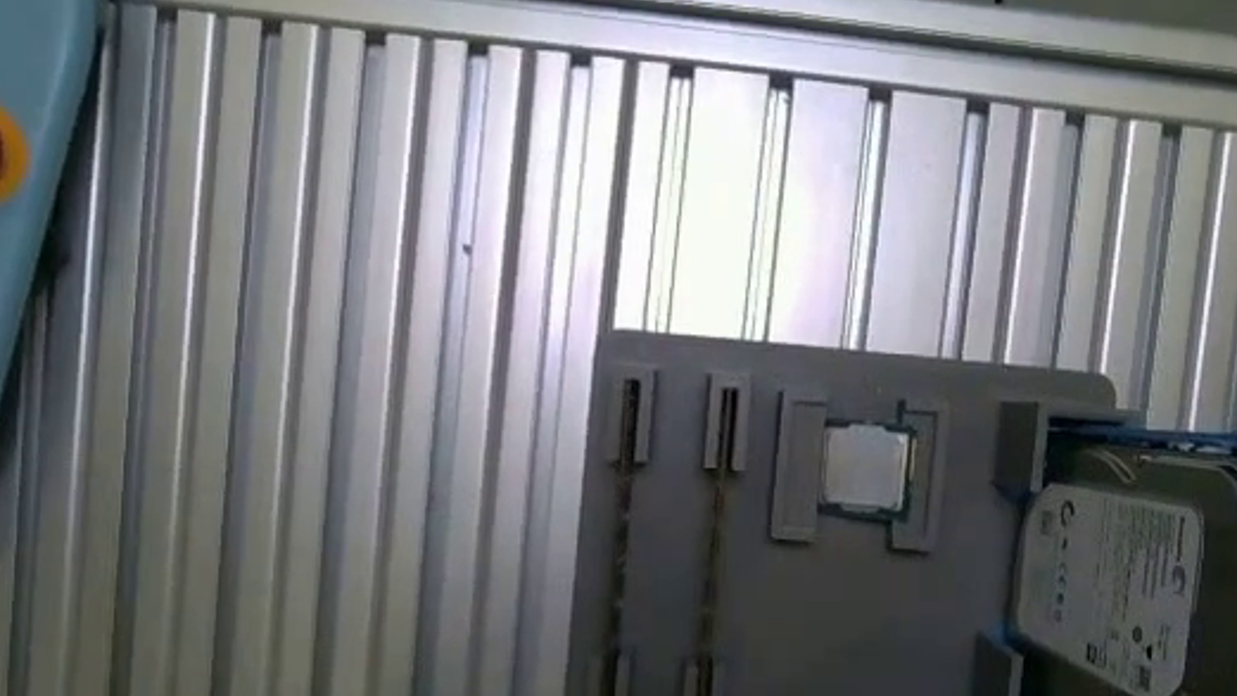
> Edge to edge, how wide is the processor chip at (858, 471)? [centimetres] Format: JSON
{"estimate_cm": 3.1}
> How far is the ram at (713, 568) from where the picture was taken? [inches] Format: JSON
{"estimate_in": 14.3}
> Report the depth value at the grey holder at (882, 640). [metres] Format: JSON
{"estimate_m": 0.370}
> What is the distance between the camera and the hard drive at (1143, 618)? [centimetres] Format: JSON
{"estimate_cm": 27.4}
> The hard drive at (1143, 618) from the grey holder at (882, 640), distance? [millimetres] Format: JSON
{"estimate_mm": 115}
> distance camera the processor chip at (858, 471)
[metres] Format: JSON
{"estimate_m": 0.359}
